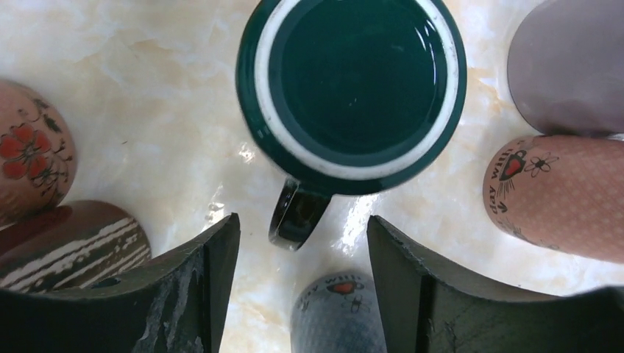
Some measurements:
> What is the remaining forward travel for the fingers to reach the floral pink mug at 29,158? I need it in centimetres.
about 2.1 centimetres
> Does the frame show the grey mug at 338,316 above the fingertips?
no
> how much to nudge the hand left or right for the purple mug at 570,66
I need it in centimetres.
13.4 centimetres right
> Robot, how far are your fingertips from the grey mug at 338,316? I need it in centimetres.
about 5.4 centimetres
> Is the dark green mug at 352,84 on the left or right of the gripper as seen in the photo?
right
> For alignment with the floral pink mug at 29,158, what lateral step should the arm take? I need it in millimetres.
127 millimetres left
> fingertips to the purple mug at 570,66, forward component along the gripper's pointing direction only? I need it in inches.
about 2.5 inches
